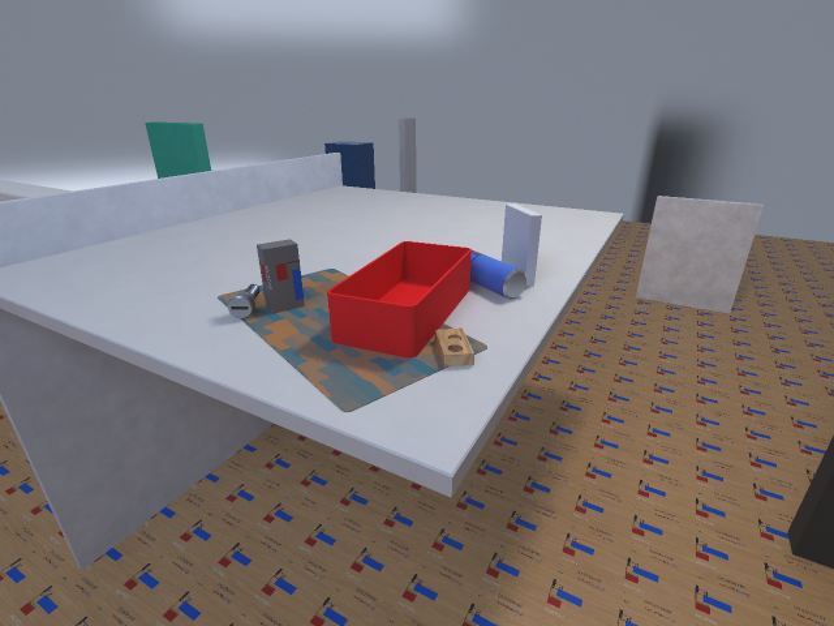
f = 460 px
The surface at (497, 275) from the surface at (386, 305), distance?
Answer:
0.259 m
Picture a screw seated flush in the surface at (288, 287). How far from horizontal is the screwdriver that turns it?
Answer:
0°
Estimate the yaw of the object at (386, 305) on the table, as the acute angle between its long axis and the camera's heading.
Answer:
22°
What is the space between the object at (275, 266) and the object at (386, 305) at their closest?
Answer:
0.100 m
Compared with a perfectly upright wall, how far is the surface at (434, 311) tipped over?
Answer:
0°
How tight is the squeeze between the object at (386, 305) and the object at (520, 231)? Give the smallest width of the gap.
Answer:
0.099 m
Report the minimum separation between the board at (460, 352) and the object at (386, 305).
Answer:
0.007 m
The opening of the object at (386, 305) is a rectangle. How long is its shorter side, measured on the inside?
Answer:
0.122 m
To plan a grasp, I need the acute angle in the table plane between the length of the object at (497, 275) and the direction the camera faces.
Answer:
32°
